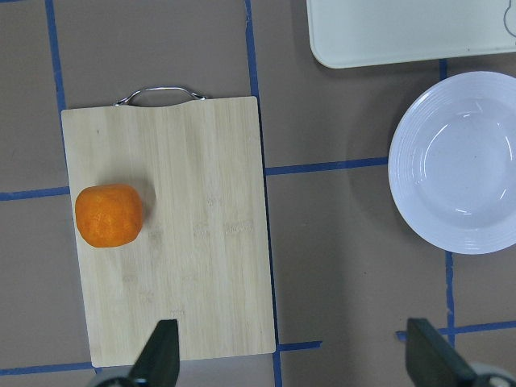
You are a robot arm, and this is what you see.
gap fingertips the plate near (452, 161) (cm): 41.3
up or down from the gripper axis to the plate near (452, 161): up
